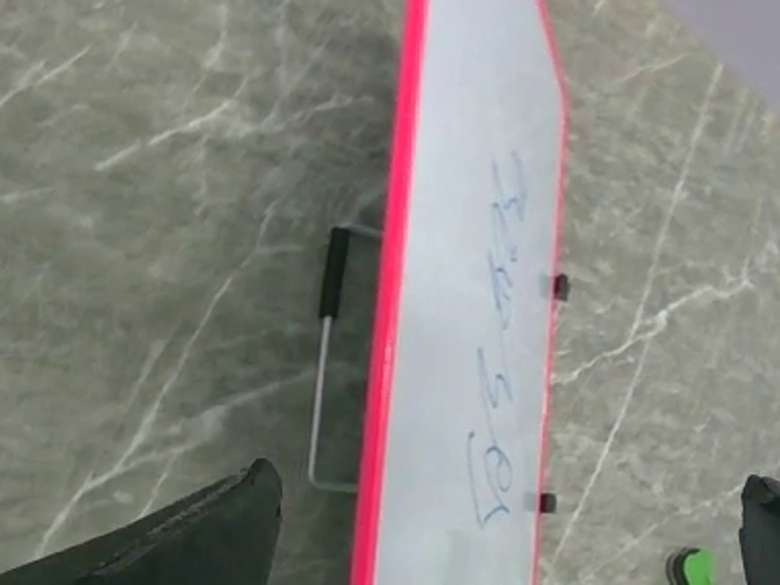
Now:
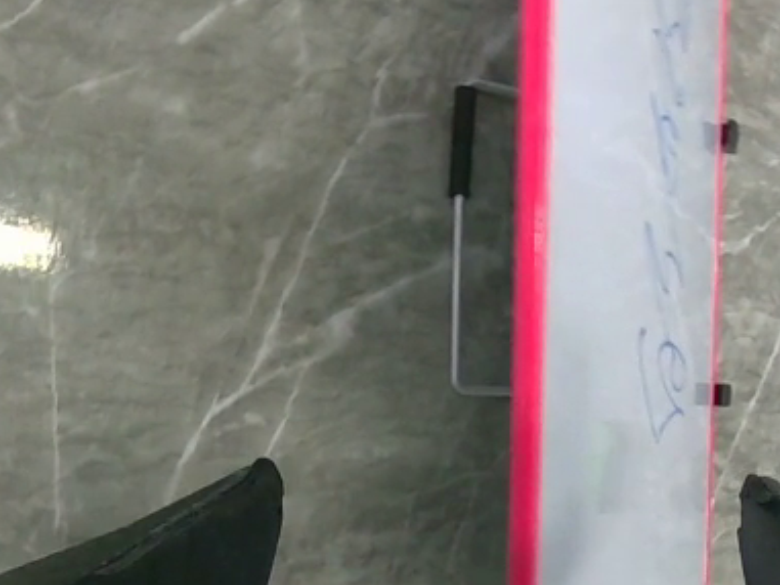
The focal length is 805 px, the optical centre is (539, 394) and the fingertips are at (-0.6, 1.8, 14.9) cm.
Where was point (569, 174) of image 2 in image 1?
[420, 301]
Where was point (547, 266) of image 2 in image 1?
[389, 369]
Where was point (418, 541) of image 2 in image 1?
out of view
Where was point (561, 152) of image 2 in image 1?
[414, 280]
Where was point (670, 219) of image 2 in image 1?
[502, 349]
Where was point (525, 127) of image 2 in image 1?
[385, 254]
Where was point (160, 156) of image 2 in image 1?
[66, 261]
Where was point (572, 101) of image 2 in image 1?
[427, 242]
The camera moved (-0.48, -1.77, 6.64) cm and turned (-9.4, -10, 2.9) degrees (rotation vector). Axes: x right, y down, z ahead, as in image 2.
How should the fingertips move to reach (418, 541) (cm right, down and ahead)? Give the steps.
Match in image 1: out of view, so can't triangulate
Estimated depth ≈ 38.7 cm
Right of the camera = (x - centre x) × depth / focal length = (418 - 539) × 38.7 / 805 = -5.8 cm
Down from the camera = (y - centre y) × depth / focal length = (541 - 394) × 38.7 / 805 = 7.1 cm
Offset = (right, down, depth) - fingertips = (-5.8, 7.1, 38.7) - (-0.6, 1.8, 14.9) = (-5.2, 5.3, 23.8) cm
Would the fingertips close on that exact spot? no
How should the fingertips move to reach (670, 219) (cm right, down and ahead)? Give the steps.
Match in image 1: (502, 349)
Lens distortion: small
With the camera's turn undone = (502, 349) rotated by (9.4, 10, -2.9) degrees = (638, 211)
Disparity in x = 638 - 670 = -32 px
Pixels from centre = 638 - 539 = 99 px
Depth = (focal length × move right - pixels from centre × move ahead) / disparity = (805 × (-0.48) - 99 × 6.64) / (-32) = (-386.4 - 657.36) / (-32) = -1043.76 / (-32) = 32.6 cm
Right of the camera = (x - centre x) × depth / focal length = (670 - 539) × 32.6 / 805 = 5.3 cm
Down from the camera = (y - centre y) × depth / focal length = (219 - 394) × 32.6 / 805 = -7.1 cm
Offset = (right, down, depth) - fingertips = (5.3, -7.1, 32.6) - (-0.6, 1.8, 14.9) = (5.9, -8.9, 17.7) cm
Would the fingertips close on that exact spot? no
